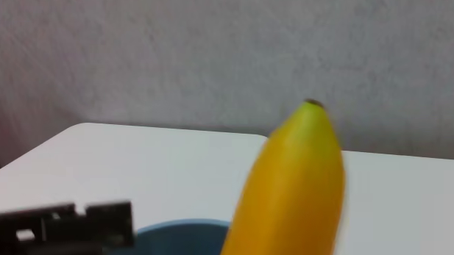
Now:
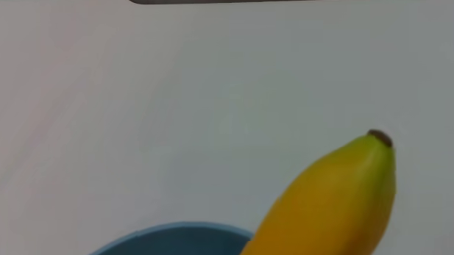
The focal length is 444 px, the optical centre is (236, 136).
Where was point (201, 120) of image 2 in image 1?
[348, 246]
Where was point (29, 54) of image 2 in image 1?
[187, 171]
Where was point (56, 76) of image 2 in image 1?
[211, 191]
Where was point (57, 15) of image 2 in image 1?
[209, 143]
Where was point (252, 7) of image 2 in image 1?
[387, 155]
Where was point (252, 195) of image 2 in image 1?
out of view
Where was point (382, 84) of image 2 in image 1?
out of view
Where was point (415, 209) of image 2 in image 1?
out of view
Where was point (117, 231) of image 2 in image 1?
out of view
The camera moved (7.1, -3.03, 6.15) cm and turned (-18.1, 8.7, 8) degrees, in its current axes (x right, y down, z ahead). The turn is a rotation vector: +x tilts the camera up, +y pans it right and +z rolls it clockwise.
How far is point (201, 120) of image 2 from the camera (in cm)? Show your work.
In image 1: (348, 246)
Lens distortion: small
Without the rotation = (348, 246) rotated by (18.1, -8.7, -8) degrees = (280, 92)
Shift in x = 280 − 201 = 79 px
Pixels from centre = 280 − 236 = 44 px
Depth = (focal length × move right − pixels from centre × move ahead) / shift = (444 × 7.1 − 44 × 6.15) / 79 = (3152.4 − 270.6) / 79 = 2881.8 / 79 = 36.5 cm
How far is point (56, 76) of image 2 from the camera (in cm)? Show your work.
In image 1: (211, 191)
Lens distortion: small
Without the rotation = (211, 191) rotated by (18.1, -8.7, -8) degrees = (139, 57)
Shift in x = 139 − 56 = 83 px
Pixels from centre = 139 − 236 = -97 px
Depth = (focal length × move right − pixels from centre × move ahead) / shift = (444 × 7.1 − (-97) × 6.15) / 83 = (3152.4 − (-596.55)) / 83 = 3748.95 / 83 = 45.2 cm
